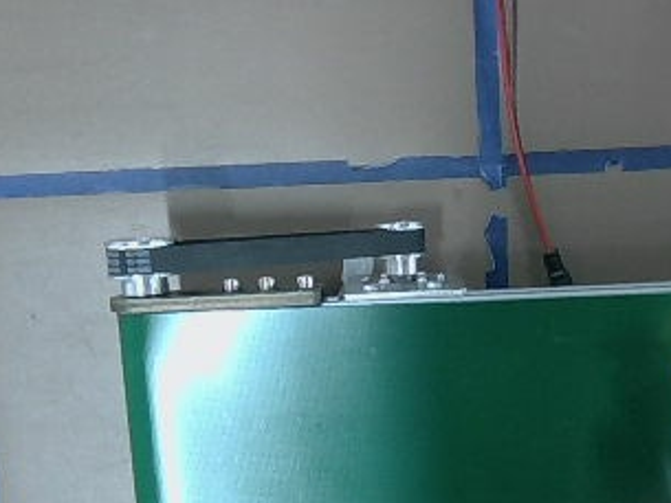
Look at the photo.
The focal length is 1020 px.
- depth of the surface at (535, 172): 448 mm
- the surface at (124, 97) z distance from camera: 456 mm
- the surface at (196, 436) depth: 397 mm
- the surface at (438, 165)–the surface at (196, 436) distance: 157 mm
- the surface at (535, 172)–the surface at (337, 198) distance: 88 mm
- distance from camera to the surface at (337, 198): 455 mm
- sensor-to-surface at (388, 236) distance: 413 mm
